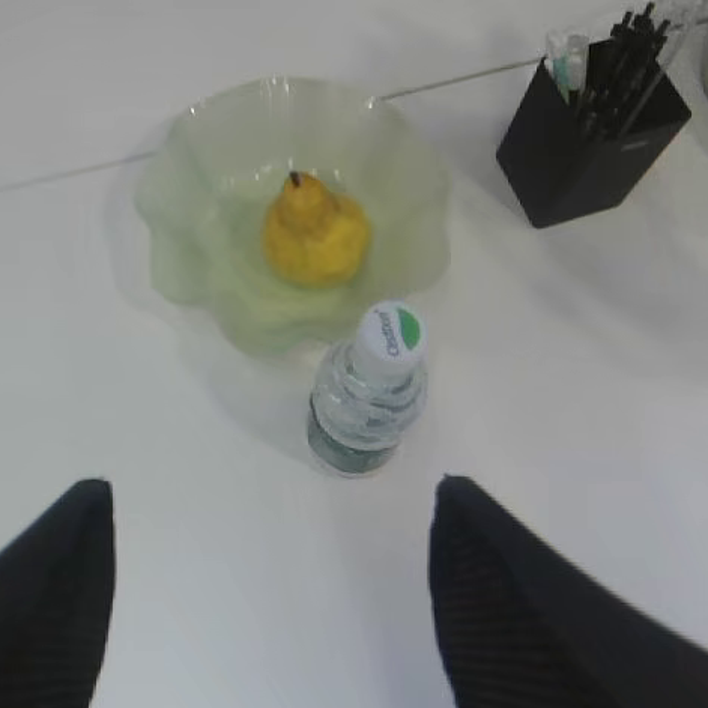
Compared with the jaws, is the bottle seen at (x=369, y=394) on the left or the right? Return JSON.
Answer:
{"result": "right"}
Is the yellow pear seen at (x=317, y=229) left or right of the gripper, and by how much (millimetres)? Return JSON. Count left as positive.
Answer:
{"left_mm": -32}
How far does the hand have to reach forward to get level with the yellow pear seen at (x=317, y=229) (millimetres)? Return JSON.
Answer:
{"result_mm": 380}
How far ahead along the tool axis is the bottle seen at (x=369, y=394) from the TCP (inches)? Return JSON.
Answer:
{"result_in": 9.0}
